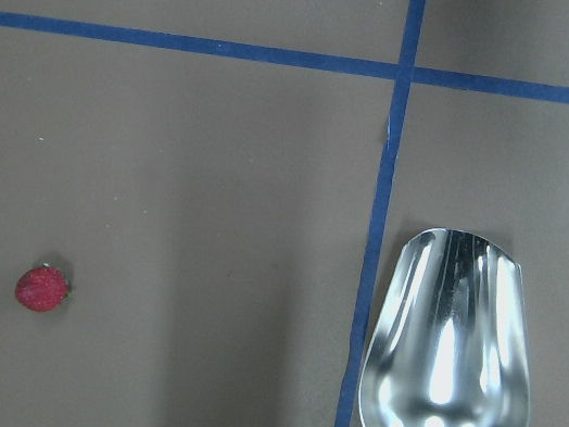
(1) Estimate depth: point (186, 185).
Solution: About 34.0 centimetres from the camera.
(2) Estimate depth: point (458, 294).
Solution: About 30.7 centimetres from the camera.
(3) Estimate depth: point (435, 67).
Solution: About 31.2 centimetres from the camera.
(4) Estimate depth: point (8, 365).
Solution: About 37.0 centimetres from the camera.
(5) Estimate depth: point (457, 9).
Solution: About 30.8 centimetres from the camera.
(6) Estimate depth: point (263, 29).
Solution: About 32.4 centimetres from the camera.
